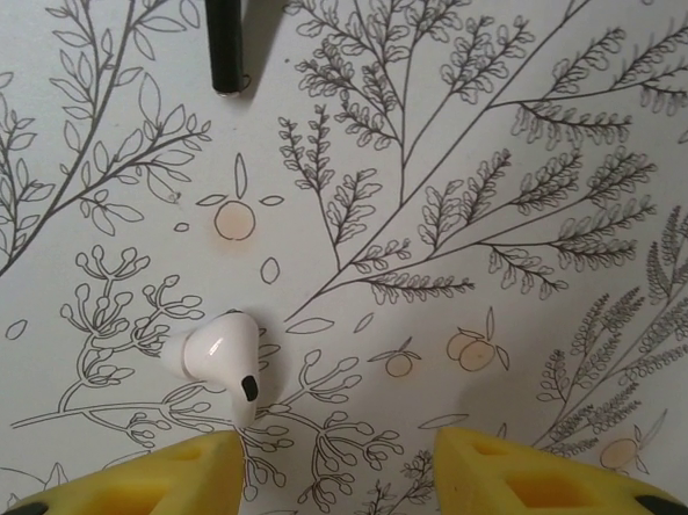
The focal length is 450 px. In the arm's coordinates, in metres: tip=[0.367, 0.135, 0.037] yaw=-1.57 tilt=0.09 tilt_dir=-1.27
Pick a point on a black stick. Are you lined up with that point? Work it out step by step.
Black stick: at (225, 46)
Where the gripper would land: (328, 376)
Error right in the picture: about -0.017 m
Error up in the picture: about 0.076 m
Picture right, in the arm's axes = (cos(yaw), sin(yaw)) = (cos(-1.57), sin(-1.57)) = (0.001, -1.000)
Picture up, in the arm's axes = (-sin(yaw), cos(yaw)) = (1.000, 0.001)
Move = error right * picture right + error up * picture up = -0.017 * (0.001, -1.000) + 0.076 * (1.000, 0.001) = (0.076, 0.017) m
Target = tip + move = (0.367, 0.135) + (0.076, 0.017) = (0.443, 0.152) m
Length of the move = sqrt(0.076^2 + 0.017^2) = 0.078 m
Lined up (within 0.02 m)? 0.078 >= 0.02, so no
